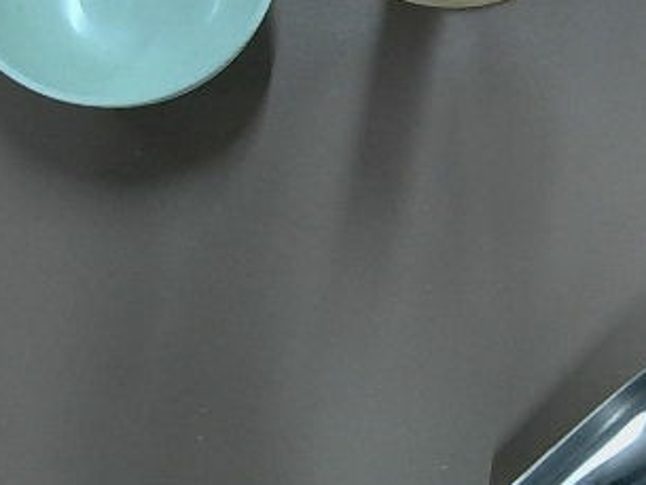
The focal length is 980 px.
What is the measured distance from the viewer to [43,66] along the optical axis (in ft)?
1.302

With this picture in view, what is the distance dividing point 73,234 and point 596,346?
23.0cm

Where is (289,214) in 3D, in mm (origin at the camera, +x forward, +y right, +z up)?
(423, -15, 12)

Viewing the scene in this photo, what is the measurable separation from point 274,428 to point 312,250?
78 mm

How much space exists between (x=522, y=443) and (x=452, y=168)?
121mm

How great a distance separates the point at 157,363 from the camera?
420 millimetres

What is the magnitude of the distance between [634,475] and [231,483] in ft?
0.545

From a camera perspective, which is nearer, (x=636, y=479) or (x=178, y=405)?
(x=636, y=479)

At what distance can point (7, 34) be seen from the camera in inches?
15.52

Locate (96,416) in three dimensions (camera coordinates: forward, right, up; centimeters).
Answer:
(41.9, -9.7, -7.4)

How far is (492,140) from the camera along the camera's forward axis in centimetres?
42.3

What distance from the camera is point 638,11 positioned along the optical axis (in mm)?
426

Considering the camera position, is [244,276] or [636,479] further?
[244,276]

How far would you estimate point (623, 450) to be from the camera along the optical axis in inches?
15.41

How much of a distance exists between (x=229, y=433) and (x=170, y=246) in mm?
84

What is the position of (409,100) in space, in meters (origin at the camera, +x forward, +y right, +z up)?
(0.426, 0.038, 0.061)

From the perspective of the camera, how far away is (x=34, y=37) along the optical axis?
407mm

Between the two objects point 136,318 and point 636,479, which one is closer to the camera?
point 636,479

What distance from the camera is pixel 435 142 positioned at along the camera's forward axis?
0.424m

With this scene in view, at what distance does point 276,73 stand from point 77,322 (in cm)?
13.8

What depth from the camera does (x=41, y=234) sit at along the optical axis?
42.6 cm
